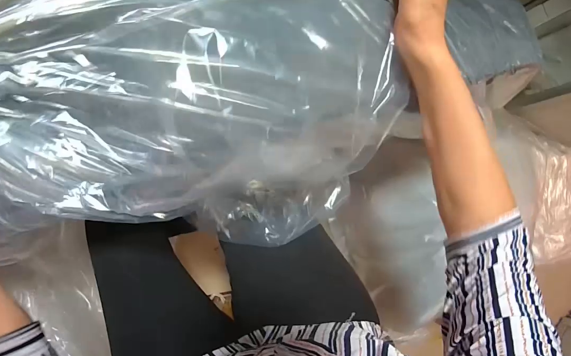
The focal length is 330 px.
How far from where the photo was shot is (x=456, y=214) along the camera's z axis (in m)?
0.303

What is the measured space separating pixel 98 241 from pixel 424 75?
1.586 ft

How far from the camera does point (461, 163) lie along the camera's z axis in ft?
0.913

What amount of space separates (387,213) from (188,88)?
728 mm

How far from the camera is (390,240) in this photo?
858 mm

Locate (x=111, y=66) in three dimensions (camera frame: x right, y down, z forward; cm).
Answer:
(-15.5, -9.8, 24.7)

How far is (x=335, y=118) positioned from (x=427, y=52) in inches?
4.28

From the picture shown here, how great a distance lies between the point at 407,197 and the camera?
2.691 ft

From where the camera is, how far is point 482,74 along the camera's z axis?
0.346 meters

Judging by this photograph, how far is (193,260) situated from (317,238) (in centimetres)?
58.8

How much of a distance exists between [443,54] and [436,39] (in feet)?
0.049

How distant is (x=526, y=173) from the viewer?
2.797ft

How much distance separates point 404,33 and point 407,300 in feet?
2.394

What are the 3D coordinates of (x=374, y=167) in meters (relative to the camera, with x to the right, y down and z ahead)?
(0.257, -0.028, 0.910)

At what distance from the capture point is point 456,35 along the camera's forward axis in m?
0.332

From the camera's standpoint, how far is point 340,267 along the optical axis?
47.8cm

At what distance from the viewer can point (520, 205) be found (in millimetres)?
799

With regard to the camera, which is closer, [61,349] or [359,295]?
[359,295]

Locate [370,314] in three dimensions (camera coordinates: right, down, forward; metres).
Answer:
(0.137, 0.221, 0.479)
